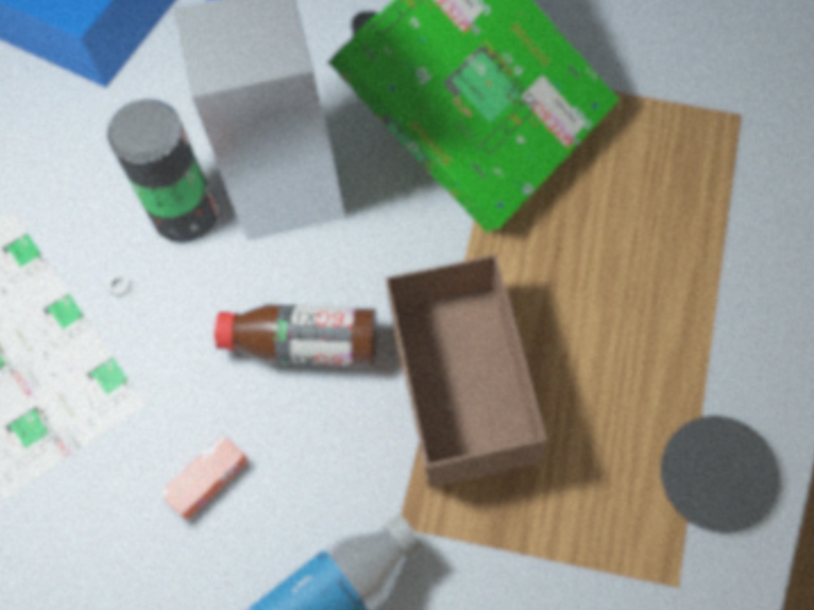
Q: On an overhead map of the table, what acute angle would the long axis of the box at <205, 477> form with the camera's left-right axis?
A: 46°
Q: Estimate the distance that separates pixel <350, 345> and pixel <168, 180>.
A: 0.178 m
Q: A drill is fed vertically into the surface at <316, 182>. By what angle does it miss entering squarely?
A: 90°
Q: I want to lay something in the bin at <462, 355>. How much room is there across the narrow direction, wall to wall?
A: 0.082 m
